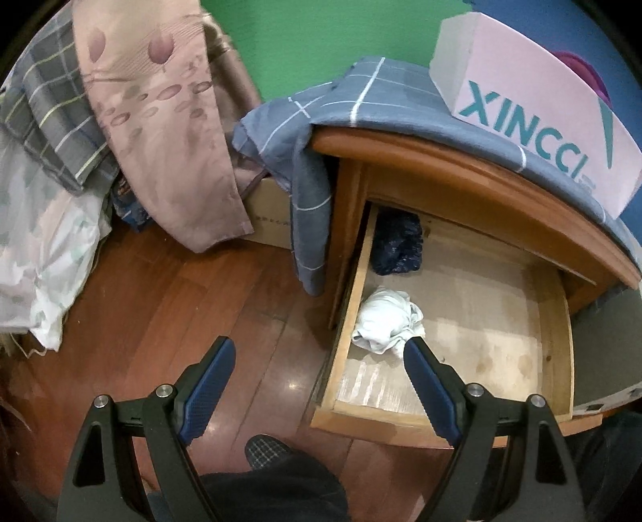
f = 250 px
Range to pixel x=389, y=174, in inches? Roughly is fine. 8
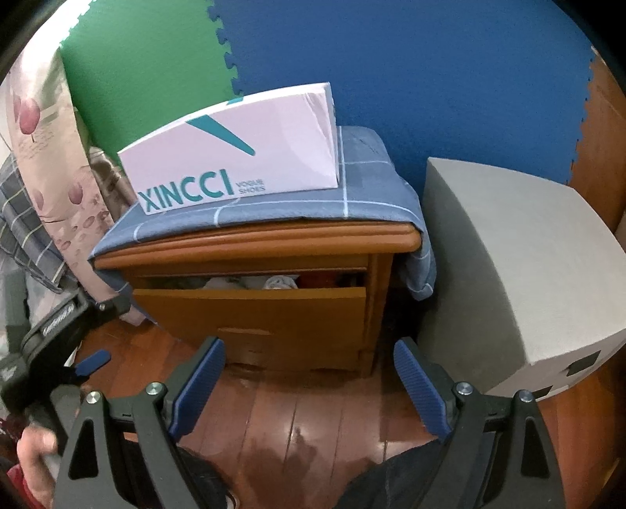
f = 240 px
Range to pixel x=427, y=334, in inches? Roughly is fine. 17
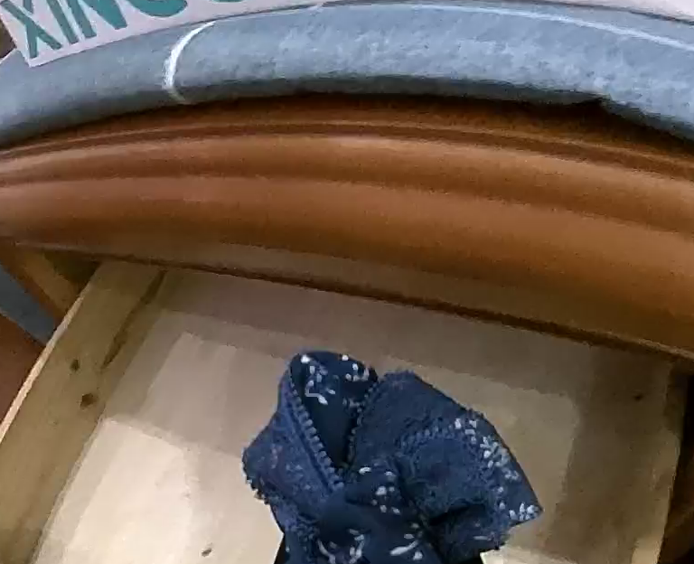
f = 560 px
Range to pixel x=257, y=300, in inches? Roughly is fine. 16
